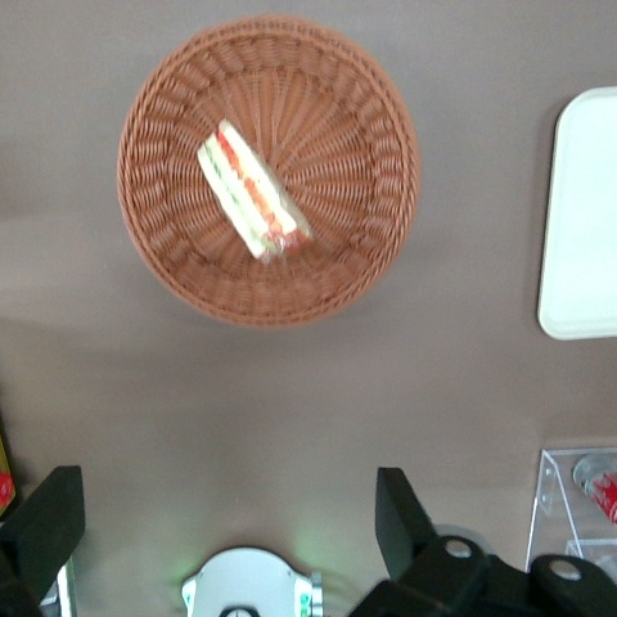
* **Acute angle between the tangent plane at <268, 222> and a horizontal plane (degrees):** 35
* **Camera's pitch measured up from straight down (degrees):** 19
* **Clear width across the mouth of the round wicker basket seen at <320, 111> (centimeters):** 27.4
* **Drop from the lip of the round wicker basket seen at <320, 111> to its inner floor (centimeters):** 4.5
